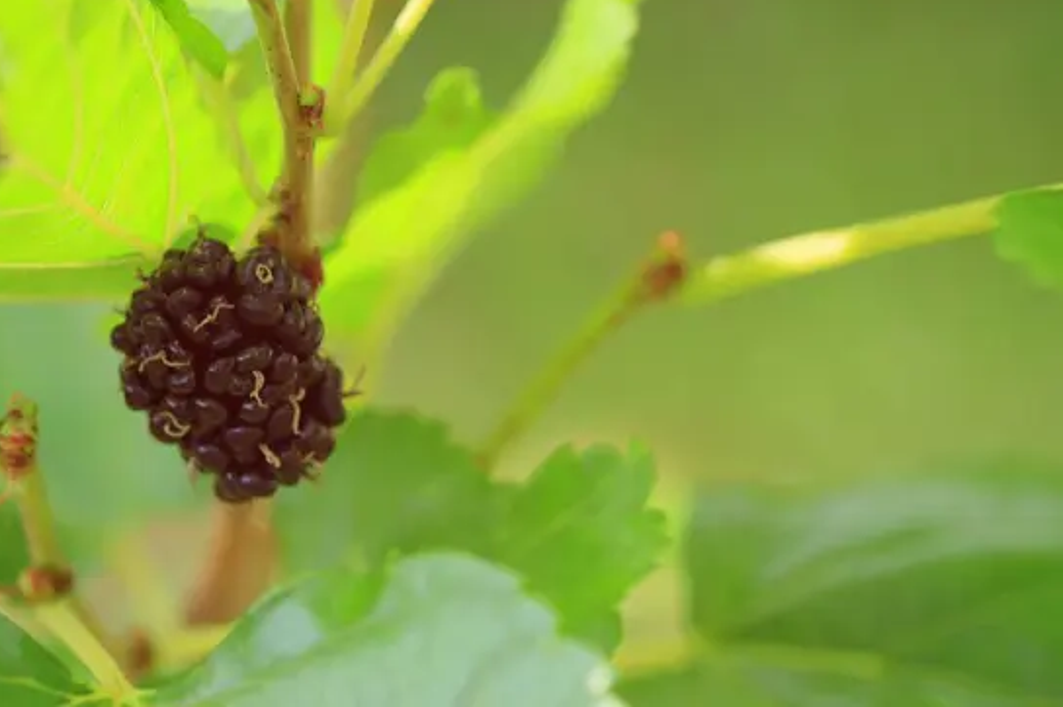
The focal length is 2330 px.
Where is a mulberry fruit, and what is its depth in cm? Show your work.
Position in the image: (231, 368)
Edge pixels: (172, 250), (292, 483)
Size in the image = √((292 - 172)² + (483 - 250)²) = 262 px
Physical size ≈ 2.2 cm
Depth = focal length · physical size / size in the image = 2330 · 2.2 / 262 = 19.6 cm
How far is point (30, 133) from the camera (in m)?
0.20
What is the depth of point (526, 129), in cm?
23.5
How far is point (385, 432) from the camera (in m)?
0.25
